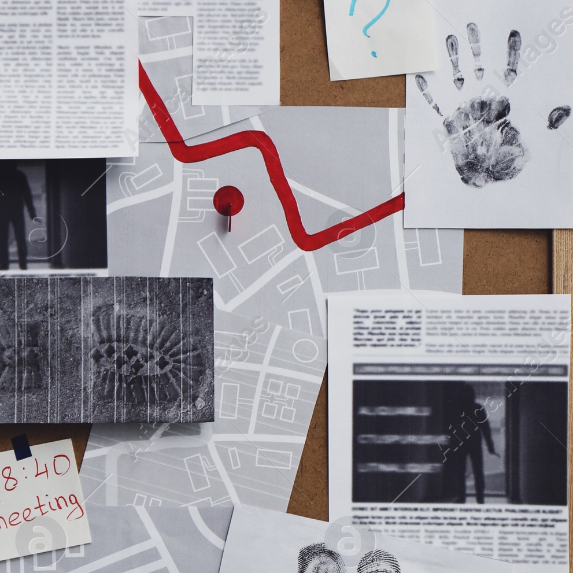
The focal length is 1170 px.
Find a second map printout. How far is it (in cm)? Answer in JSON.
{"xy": [257, 295], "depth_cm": 93.6}
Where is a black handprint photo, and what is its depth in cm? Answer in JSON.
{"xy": [495, 106], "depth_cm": 92.8}
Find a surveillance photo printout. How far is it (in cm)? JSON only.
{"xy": [454, 421], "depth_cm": 93.3}
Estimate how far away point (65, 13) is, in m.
0.93
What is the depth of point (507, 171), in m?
0.93
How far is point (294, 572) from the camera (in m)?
0.93
